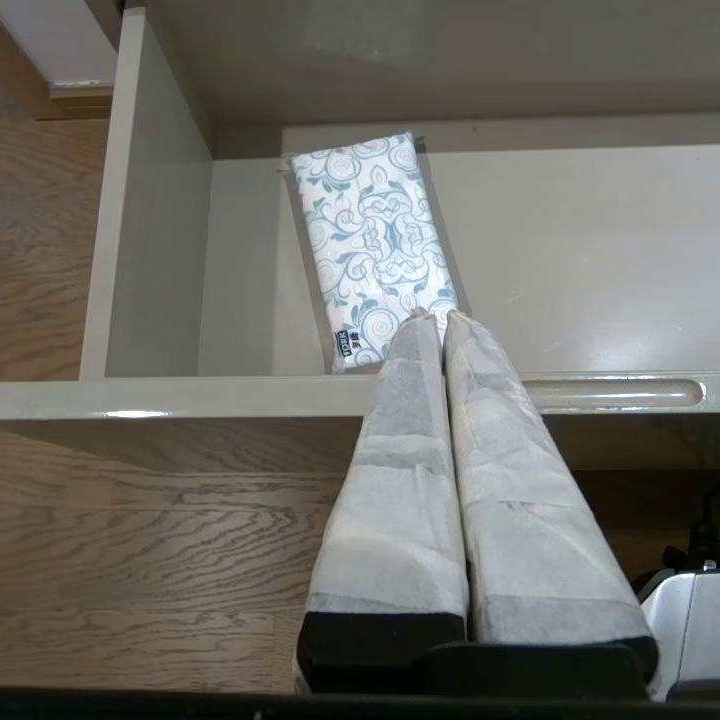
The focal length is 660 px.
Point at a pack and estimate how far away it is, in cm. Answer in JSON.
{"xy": [374, 244], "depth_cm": 52.5}
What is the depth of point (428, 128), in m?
0.595
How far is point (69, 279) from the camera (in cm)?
103.1
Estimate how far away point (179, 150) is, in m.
0.517
